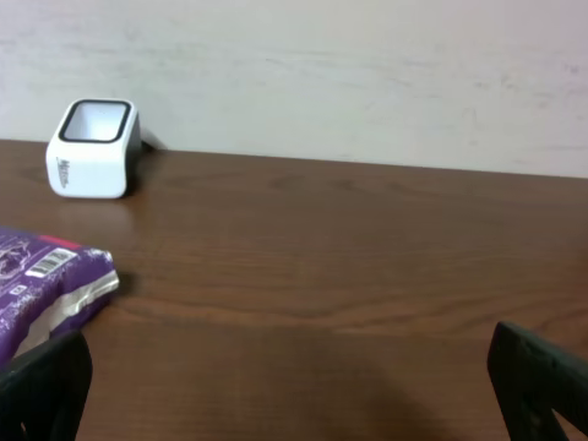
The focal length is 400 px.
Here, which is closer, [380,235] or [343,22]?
[380,235]

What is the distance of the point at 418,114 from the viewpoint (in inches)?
22.57

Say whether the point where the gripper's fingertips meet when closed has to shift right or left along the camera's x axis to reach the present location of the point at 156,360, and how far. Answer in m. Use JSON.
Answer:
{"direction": "left", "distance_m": 0.095}

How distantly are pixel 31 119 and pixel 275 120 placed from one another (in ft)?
1.188

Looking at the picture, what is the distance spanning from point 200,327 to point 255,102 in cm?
35.7

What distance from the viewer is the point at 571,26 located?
0.517 m

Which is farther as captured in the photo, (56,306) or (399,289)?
(399,289)

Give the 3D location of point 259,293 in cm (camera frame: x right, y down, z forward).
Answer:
(-3.1, 6.4, 34.8)

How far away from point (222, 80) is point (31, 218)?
0.971 feet

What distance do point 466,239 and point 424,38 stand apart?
271 millimetres

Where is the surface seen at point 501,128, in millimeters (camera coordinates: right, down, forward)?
(302, -135, 584)

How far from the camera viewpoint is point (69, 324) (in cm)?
28.0

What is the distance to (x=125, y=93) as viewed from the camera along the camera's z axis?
554mm

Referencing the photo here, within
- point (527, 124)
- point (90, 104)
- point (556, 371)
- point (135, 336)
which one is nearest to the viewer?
point (556, 371)

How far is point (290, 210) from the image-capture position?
1.559 ft

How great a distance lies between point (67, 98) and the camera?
0.557 meters

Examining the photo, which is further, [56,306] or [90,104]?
[90,104]

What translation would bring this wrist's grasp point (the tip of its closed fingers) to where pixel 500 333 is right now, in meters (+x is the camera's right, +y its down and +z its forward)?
(0.050, -0.009, -0.003)

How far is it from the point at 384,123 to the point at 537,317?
332 mm

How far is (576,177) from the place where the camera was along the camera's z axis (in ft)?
2.056

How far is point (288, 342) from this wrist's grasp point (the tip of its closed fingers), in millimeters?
218

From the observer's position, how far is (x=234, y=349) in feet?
0.965

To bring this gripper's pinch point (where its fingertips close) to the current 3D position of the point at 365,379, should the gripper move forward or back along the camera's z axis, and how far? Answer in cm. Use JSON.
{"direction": "forward", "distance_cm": 18.7}

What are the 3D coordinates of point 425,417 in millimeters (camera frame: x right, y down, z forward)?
(86, 128, 261)

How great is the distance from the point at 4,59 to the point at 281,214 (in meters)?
0.446

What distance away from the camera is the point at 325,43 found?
52.4cm

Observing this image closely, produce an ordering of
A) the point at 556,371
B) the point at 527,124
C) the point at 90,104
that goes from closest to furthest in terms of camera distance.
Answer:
the point at 556,371 < the point at 90,104 < the point at 527,124
